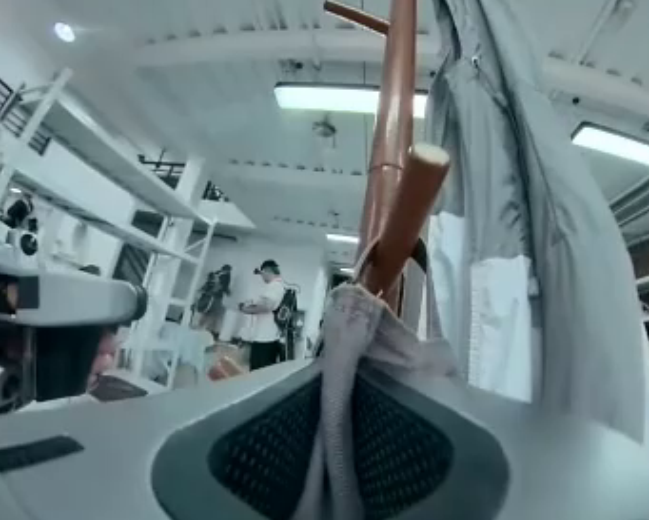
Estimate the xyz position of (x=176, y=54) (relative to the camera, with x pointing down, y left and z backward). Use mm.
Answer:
(-1475, 1147, -1677)

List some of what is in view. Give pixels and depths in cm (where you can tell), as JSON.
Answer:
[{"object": "peg", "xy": [402, 195]}, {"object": "lighter grey garment", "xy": [531, 214], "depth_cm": 13.0}, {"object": "grey cloth", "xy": [339, 460]}]

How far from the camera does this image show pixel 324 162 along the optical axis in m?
3.216

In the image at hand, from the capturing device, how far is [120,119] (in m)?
3.043

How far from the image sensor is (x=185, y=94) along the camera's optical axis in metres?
2.366

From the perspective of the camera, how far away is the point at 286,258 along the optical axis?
5433 millimetres

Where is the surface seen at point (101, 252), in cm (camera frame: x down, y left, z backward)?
(0.7, 362.0, -411.4)

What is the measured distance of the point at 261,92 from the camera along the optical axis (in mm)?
2213

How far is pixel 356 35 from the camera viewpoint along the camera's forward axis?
4.779 ft

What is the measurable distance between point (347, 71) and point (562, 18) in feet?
4.936

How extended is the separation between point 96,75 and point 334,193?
3.200 metres

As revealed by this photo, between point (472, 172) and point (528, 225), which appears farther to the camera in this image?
point (472, 172)

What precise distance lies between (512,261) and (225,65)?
257.1cm

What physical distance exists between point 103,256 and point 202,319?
2124 mm

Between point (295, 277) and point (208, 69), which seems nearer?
point (208, 69)

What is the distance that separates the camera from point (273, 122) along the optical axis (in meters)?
2.623

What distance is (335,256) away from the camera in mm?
5426

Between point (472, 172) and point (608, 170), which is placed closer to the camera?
point (472, 172)
